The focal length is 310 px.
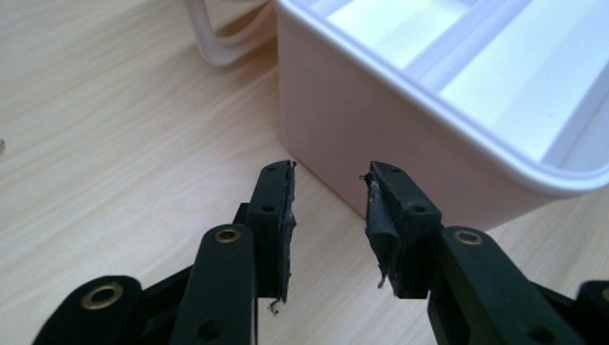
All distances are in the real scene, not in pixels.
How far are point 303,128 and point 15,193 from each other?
0.697ft

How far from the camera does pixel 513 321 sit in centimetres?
4.9

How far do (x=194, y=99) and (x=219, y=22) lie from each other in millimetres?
101

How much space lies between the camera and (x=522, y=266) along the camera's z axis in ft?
0.732

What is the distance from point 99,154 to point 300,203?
6.31 inches

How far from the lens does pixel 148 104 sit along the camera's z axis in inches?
10.39

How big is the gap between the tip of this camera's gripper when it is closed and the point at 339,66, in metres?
0.059

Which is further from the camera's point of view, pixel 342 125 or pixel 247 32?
pixel 247 32

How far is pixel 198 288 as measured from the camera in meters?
0.057

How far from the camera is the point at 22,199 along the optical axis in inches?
8.68

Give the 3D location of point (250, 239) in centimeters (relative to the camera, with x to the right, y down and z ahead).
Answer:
(-1.2, 1.5, 7.1)

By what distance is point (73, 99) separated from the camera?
0.261 meters

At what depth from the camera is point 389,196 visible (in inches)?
3.46

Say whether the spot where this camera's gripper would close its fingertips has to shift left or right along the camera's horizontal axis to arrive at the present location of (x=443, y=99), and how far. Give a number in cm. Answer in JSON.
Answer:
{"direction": "right", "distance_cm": 4.1}

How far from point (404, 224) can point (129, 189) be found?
0.217 metres

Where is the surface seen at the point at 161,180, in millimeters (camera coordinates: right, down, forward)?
(-108, 6, 234)

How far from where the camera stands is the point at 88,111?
0.256 meters

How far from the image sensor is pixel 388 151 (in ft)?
0.499

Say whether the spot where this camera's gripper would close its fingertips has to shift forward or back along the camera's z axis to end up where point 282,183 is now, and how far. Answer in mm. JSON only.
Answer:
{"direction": "back", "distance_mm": 22}

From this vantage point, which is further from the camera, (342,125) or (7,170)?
(7,170)

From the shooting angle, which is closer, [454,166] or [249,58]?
[454,166]

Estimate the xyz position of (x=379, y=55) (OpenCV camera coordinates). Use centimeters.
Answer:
(3.0, -4.6, 12.2)

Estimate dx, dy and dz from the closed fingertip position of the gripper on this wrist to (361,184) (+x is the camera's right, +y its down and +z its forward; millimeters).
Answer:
(26, 0, 83)

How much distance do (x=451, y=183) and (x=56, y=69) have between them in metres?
0.330

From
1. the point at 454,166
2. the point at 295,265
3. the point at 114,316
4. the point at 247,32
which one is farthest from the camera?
the point at 247,32

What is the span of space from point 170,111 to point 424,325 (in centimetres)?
25.1

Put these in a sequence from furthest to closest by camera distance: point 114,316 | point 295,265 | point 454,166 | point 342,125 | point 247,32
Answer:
point 247,32, point 295,265, point 342,125, point 454,166, point 114,316
